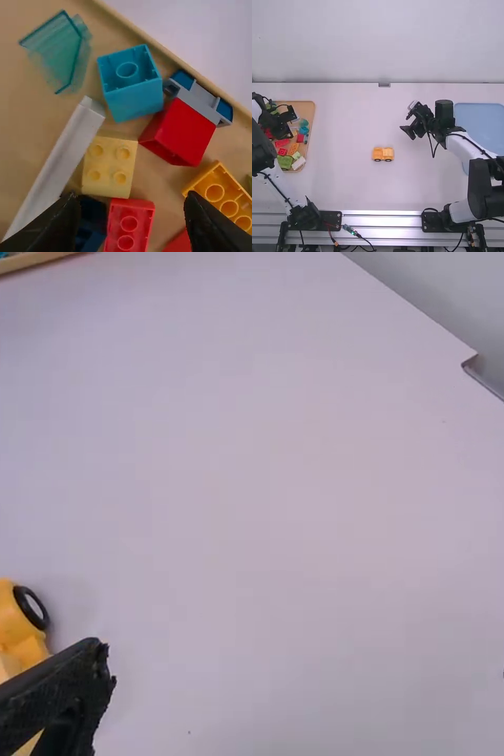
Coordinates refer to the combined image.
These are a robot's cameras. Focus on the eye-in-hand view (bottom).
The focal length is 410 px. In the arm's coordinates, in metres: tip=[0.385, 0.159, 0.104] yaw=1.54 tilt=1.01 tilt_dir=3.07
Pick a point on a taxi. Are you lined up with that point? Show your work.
Taxi: pixel (8, 620)
Where the gripper would land if lowered vertically: (289, 719)
Offset right in the picture ≈ -0.142 m
Offset up in the picture ≈ 0.040 m
Picture right, in the arm's axes = (cos(yaw), sin(yaw)) = (cos(1.54), sin(1.54)) = (0.031, 1.000)
Picture up, in the arm's axes = (-sin(yaw), cos(yaw)) = (-1.000, 0.031)
Move = offset right * picture right + offset up * picture up = -0.142 * (0.031, 1.000) + 0.040 * (-1.000, 0.031) = (-0.044, -0.141) m
Goal = tip + move = (0.385, 0.159) + (-0.044, -0.141) = (0.341, 0.018) m
Distance to move = sqrt((-0.044)^2 + (-0.141)^2) = 0.148 m
Lined up (within 0.02 m)? 0.148 >= 0.02, so no
